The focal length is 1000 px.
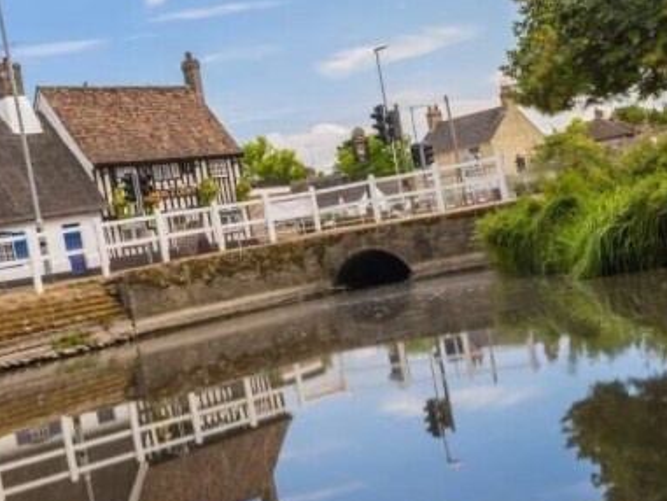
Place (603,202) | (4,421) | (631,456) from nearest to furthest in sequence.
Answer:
1. (631,456)
2. (4,421)
3. (603,202)

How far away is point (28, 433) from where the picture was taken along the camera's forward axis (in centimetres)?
883

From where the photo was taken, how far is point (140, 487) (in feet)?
19.4

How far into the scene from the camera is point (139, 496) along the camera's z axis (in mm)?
5725

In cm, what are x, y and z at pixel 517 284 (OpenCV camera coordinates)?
(284, 53, 1542)

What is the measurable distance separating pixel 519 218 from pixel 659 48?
560 centimetres

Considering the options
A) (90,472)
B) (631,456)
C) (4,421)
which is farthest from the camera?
(4,421)

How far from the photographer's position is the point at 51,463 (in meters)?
7.14

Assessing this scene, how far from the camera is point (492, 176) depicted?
2570 centimetres

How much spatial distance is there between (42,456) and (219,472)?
2089 mm

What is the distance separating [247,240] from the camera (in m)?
26.6

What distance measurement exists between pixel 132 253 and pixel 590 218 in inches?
829

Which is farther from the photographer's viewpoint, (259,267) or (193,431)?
(259,267)

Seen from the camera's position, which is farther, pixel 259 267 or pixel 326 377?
pixel 259 267

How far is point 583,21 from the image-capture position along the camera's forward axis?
2160cm

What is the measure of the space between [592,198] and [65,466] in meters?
11.0

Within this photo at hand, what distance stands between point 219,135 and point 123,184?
5405mm

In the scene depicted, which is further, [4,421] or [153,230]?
[153,230]

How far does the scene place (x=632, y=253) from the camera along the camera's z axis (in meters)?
13.7

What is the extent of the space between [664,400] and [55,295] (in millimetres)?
14193

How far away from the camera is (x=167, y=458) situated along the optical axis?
21.9ft

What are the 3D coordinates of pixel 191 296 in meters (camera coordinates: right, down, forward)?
(-2.87, 0.94, 20.08)

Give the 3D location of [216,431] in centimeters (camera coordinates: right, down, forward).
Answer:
(-87, 134, 734)
